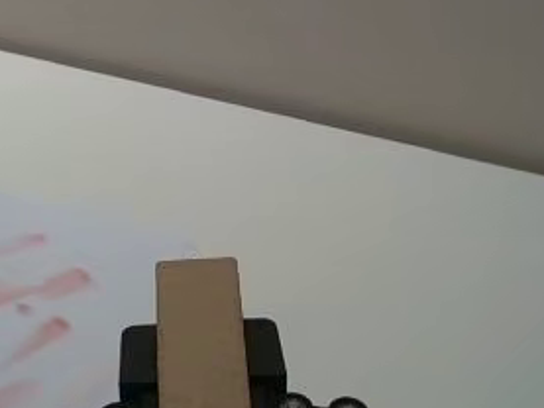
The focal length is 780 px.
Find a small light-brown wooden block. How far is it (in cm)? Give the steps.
Location: (205, 391)
Edges: (160, 384), (246, 378)
Apparent size = sqrt((246 - 160)**2 + (384 - 378)**2) = 86 px
True size ~ 1.6 cm
Depth = focal length * true size / apparent size = 780 * 1.6 / 86 = 14.5 cm
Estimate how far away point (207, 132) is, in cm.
42.9
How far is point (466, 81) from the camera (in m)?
0.40
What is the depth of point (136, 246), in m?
0.37
